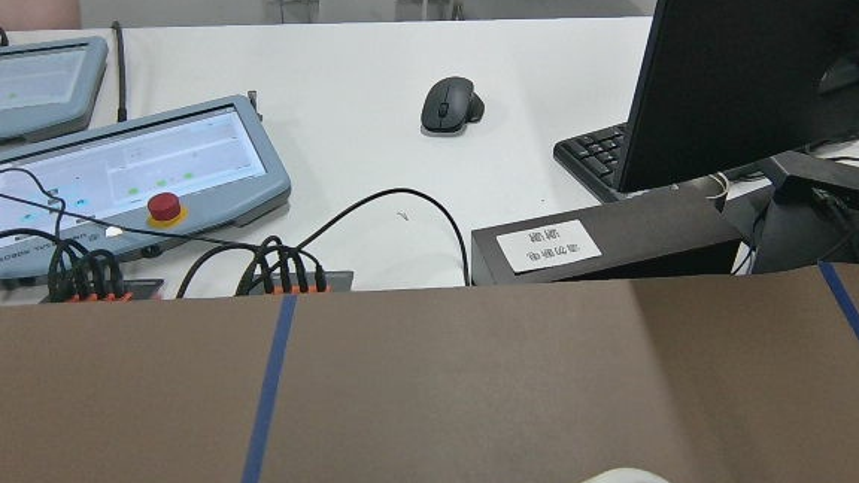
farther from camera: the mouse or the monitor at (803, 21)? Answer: the mouse
